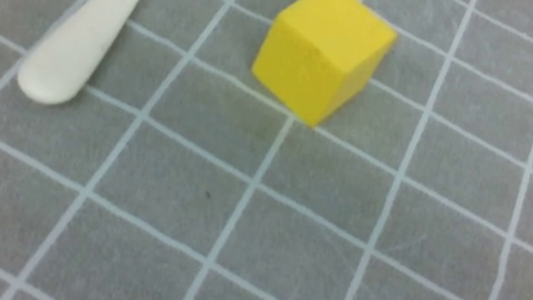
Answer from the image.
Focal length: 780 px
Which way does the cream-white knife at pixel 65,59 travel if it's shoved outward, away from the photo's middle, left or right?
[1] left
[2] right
1
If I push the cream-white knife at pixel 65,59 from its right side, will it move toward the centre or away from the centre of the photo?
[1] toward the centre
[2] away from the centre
2
